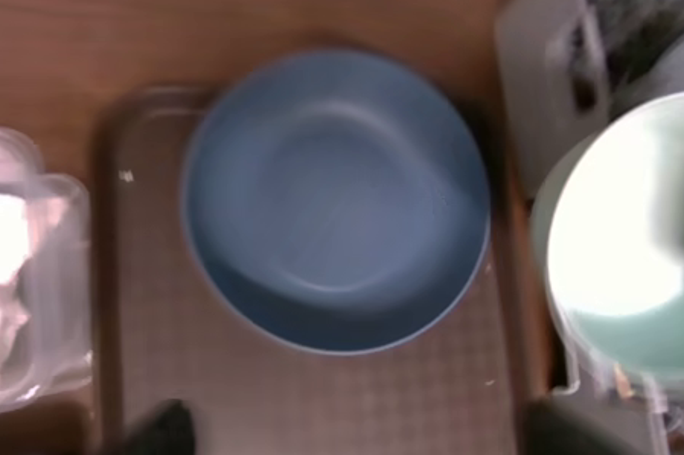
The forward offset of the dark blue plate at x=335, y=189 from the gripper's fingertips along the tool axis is 11 inches.
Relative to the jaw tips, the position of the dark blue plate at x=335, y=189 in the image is higher.
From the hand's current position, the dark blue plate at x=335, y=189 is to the left.
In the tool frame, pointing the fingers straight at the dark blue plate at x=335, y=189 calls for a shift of 1 inch to the left and 2 inches down.
